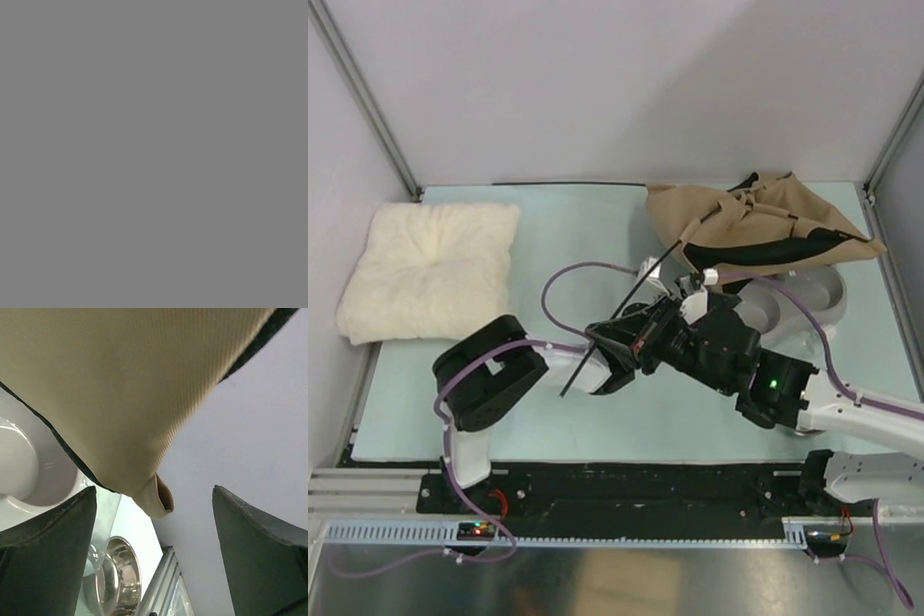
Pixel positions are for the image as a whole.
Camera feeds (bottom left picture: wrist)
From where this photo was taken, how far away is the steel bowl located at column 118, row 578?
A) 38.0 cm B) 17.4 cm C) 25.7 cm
A
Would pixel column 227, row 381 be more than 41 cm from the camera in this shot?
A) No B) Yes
B
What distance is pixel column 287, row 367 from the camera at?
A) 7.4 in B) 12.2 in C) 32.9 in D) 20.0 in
D
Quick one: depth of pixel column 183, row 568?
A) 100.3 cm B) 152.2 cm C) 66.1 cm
C
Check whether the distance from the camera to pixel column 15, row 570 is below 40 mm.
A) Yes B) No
B
